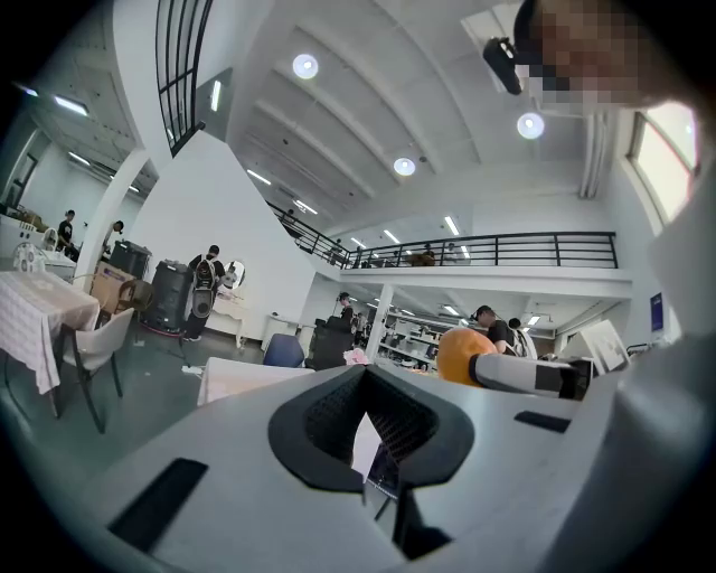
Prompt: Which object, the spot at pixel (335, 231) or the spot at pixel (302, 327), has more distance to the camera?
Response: In this photo, of the spot at pixel (335, 231) and the spot at pixel (302, 327), the more distant one is the spot at pixel (335, 231).

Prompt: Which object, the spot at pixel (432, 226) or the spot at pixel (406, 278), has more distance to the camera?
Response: In this photo, of the spot at pixel (432, 226) and the spot at pixel (406, 278), the more distant one is the spot at pixel (432, 226).

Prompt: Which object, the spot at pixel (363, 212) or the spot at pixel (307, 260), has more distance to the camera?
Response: In this photo, of the spot at pixel (363, 212) and the spot at pixel (307, 260), the more distant one is the spot at pixel (363, 212).

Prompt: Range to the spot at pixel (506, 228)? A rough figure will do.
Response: The spot at pixel (506, 228) lies at roughly 3.0 metres from the camera.

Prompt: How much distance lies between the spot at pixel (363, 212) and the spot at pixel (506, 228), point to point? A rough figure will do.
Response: A string stretched from the spot at pixel (363, 212) to the spot at pixel (506, 228) would measure 5.3 metres.

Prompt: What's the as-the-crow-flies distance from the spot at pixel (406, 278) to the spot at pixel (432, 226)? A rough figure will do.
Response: The vector from the spot at pixel (406, 278) to the spot at pixel (432, 226) has a length of 3.5 metres.

